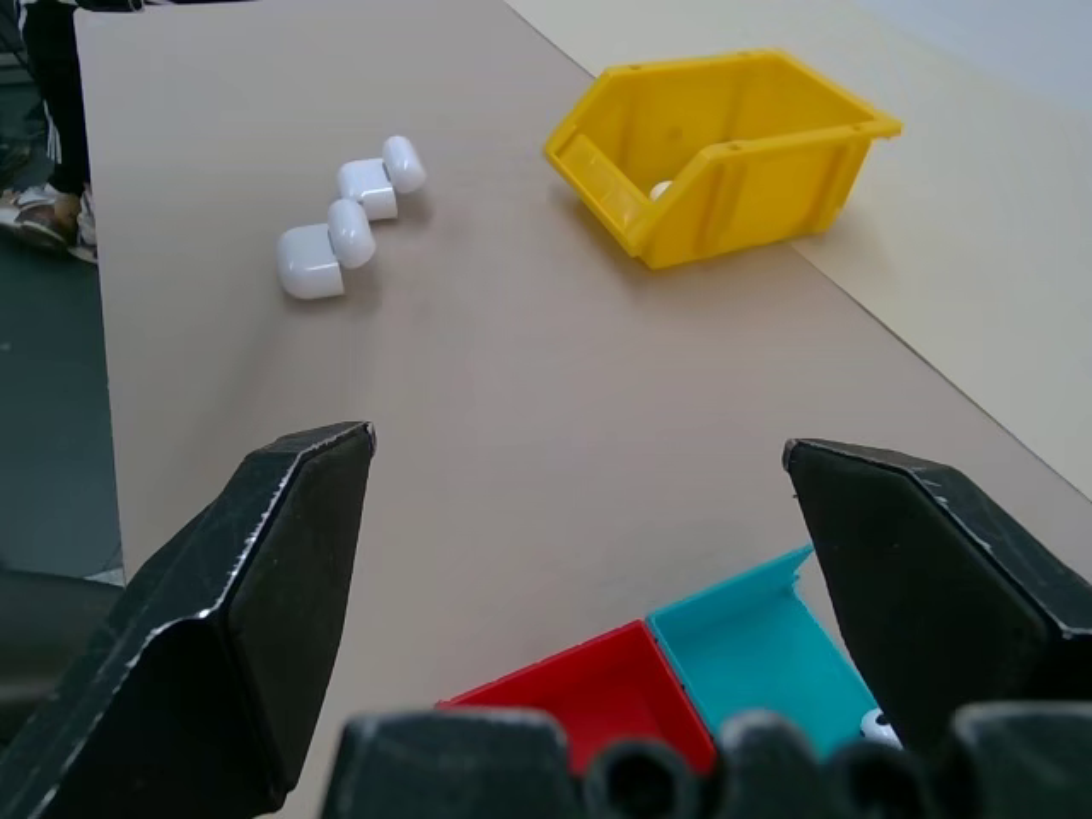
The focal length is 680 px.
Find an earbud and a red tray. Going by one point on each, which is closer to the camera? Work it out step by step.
Earbud: at (313, 255), depth ≈ 34.5 cm
Red tray: at (611, 690), depth ≈ 21.8 cm
Depths: 21.8 < 34.5
Closer to the camera: red tray
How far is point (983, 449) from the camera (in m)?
0.30
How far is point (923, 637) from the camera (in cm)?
7.0
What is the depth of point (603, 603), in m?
0.24
